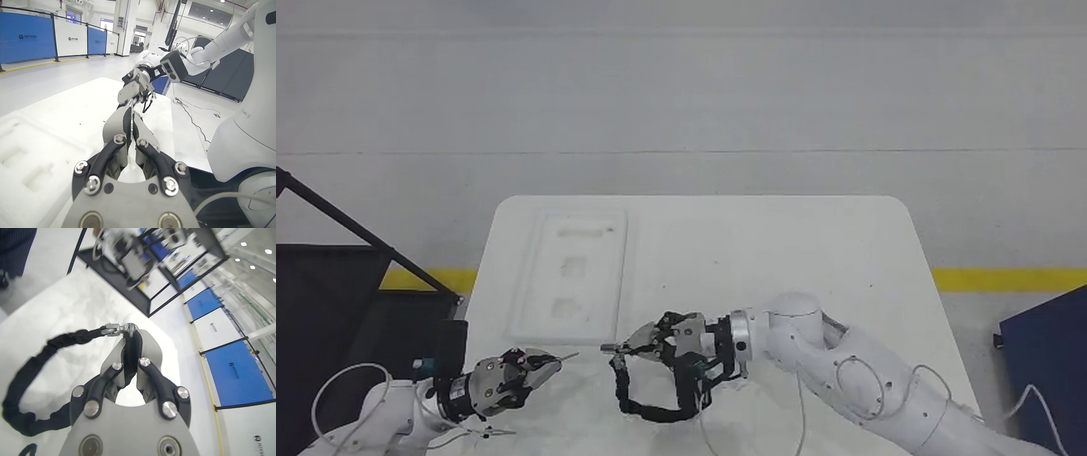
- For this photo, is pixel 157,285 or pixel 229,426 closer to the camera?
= pixel 229,426
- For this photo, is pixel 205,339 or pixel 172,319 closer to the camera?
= pixel 172,319
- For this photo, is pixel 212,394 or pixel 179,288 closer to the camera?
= pixel 179,288
